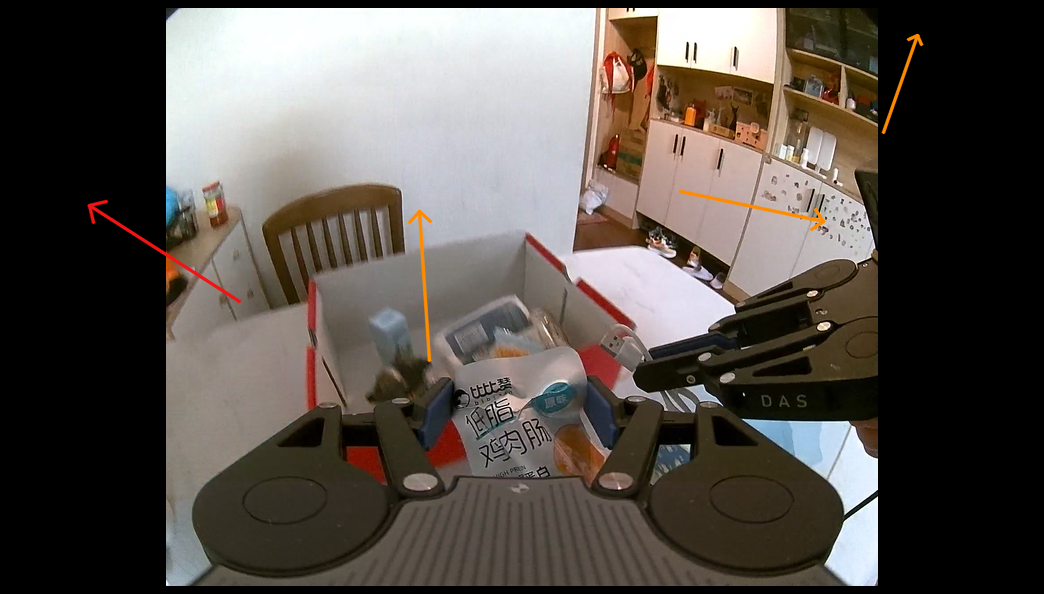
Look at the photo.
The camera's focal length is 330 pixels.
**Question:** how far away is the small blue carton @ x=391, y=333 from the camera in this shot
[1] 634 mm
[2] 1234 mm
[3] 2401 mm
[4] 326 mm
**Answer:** 4

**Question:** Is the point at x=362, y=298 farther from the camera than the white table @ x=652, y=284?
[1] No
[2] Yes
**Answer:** 1

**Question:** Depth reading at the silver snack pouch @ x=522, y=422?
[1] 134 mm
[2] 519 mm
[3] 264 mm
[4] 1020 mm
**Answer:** 1

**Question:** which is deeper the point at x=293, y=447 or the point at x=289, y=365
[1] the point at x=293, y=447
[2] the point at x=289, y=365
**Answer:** 2

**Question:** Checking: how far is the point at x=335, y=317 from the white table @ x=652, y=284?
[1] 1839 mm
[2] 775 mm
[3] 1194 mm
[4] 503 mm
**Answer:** 4

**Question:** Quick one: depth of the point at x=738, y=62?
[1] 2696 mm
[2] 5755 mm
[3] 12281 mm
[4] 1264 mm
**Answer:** 4

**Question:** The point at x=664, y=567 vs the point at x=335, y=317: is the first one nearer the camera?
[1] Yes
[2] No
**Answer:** 1

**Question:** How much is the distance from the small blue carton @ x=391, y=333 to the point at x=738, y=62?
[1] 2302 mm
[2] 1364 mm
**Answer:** 1

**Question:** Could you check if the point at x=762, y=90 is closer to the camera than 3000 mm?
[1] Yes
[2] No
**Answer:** 1

